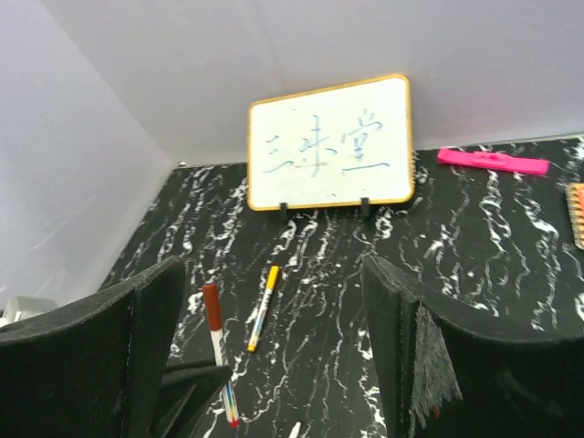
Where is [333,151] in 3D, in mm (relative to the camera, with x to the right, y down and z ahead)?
(71, -123, 621)

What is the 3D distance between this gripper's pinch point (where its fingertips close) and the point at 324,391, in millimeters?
367

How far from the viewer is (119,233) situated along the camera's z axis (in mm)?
809

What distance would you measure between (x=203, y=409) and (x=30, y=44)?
0.722 metres

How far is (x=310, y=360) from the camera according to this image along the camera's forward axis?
0.486 m

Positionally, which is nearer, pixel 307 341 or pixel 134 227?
pixel 307 341

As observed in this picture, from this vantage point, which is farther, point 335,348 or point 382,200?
point 382,200

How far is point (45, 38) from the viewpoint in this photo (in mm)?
669

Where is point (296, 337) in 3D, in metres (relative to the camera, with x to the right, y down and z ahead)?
(0.005, 0.165, 0.516)

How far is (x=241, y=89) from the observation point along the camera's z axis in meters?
0.699

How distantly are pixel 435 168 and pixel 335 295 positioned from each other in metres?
0.285

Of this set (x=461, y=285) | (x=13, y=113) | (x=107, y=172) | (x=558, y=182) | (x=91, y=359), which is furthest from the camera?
(x=107, y=172)

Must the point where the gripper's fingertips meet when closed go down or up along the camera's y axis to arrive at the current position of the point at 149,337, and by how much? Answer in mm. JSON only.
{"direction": "down", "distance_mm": 18}

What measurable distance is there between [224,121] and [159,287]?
711 millimetres

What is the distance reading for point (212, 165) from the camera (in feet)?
2.864

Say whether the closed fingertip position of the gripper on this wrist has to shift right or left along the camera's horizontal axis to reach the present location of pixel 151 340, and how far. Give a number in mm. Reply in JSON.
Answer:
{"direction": "left", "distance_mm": 35}

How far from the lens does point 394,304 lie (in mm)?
107

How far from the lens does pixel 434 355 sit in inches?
3.14

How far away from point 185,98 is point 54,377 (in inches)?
30.41

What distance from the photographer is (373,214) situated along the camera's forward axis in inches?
23.78

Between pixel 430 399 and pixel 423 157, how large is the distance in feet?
2.027

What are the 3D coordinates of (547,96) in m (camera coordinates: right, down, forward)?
(0.388, -0.192, 0.541)

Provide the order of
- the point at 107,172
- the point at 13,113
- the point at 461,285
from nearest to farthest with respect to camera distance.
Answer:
1. the point at 461,285
2. the point at 13,113
3. the point at 107,172

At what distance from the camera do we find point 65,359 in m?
0.067

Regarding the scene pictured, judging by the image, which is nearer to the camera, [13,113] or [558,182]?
[558,182]

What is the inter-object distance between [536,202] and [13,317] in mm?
602

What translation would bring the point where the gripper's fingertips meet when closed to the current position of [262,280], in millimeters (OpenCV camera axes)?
(-43, 80, 452)
